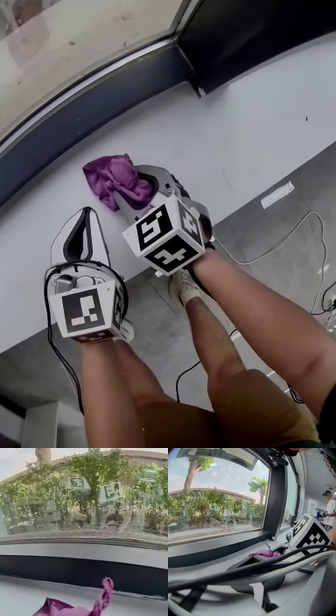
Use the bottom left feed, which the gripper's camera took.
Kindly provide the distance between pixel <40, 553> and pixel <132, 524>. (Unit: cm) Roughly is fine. Approximately 17 centimeters.
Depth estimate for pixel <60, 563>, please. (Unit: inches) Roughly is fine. About 7 inches from the camera.
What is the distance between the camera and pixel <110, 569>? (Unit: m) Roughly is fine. About 0.15 meters from the camera.
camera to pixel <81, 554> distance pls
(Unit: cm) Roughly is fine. Roughly 17 centimeters.
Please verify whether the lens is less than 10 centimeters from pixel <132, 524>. no
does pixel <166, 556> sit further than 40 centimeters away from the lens no
